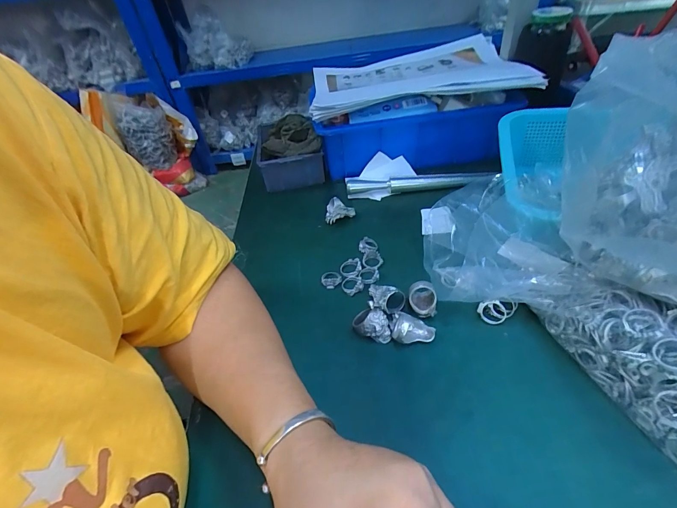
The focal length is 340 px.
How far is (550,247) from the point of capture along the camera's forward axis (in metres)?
0.296

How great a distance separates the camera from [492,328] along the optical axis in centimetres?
30.5

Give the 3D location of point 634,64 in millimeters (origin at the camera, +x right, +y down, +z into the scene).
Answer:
(168, -108, 191)

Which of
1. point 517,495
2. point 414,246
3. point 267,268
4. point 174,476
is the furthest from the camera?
point 414,246

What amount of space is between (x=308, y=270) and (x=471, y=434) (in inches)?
8.68

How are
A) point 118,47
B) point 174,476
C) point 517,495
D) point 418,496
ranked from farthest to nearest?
point 118,47, point 517,495, point 174,476, point 418,496

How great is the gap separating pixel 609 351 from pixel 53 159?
34.6 cm

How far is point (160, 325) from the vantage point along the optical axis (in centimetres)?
22.7

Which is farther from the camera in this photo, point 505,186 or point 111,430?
point 505,186

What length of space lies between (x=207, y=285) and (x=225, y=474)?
132mm

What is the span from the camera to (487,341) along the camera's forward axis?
299mm

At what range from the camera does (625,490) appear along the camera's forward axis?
21.2cm

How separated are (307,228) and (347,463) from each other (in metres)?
0.316

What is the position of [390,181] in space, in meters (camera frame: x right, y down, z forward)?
(0.072, -0.100, 0.465)

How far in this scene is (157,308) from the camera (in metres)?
0.217

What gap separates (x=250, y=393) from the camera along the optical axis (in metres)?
0.209

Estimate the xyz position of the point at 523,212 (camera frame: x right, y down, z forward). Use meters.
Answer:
(0.168, -0.038, 0.307)

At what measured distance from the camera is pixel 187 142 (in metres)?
2.129

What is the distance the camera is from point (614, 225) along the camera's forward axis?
0.246m

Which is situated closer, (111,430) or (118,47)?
(111,430)

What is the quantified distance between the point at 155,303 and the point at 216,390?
70mm

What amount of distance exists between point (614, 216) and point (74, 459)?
34.9 cm
